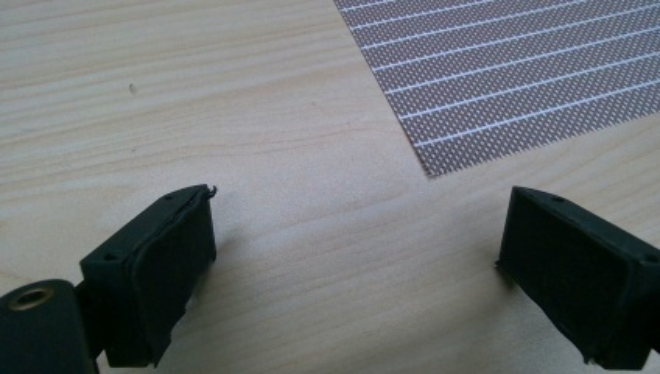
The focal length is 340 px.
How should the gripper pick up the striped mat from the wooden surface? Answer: It should pinch the mat gently at an edge or corner and lift it slowly.
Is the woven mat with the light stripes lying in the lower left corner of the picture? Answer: No, the striped mat is in the upper right corner.
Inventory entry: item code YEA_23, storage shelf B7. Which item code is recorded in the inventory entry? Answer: YEA_23
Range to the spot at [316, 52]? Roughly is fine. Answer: 14 cm
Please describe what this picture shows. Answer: The picture shows a light wooden surface with part of a striped, woven-looking mat at the upper right and two dark gripper fingers at the lower edges.
